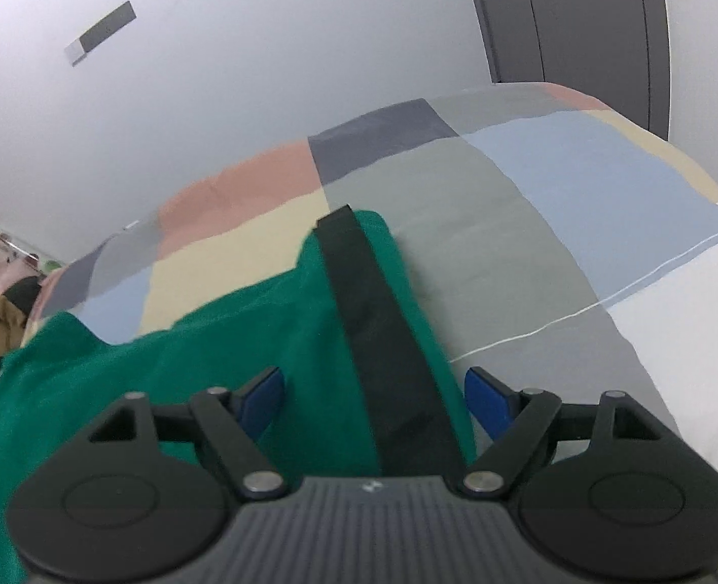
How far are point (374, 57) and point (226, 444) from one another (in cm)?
160.4

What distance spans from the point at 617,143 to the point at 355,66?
1335mm

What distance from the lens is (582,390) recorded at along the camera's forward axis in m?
0.17

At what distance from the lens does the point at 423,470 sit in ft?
0.39

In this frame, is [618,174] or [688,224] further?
[618,174]

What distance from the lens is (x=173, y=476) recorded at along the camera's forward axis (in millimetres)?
55

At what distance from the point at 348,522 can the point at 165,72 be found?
1.68m

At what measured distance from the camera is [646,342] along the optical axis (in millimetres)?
168

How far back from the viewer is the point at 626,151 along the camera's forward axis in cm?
27.9

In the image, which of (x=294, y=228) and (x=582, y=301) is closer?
(x=582, y=301)

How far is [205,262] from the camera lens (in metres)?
0.39

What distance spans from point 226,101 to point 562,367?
1.57 metres

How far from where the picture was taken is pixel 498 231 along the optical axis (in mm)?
266

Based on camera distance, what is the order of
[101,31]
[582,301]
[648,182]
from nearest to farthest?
[582,301] → [648,182] → [101,31]

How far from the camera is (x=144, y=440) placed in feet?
0.22

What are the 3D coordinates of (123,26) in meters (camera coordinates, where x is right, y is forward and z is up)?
(-0.967, 1.015, 1.065)

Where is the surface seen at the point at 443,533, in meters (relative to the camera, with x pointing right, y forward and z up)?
(0.012, 0.046, -0.035)

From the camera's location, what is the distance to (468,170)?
331mm

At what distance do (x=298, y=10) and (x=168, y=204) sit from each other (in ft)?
3.67

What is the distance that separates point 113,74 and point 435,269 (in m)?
1.65

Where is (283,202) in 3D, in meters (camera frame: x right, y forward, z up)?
(-0.086, 0.414, 0.101)

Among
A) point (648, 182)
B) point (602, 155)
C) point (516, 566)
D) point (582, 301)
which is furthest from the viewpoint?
point (602, 155)

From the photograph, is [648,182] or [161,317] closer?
[648,182]
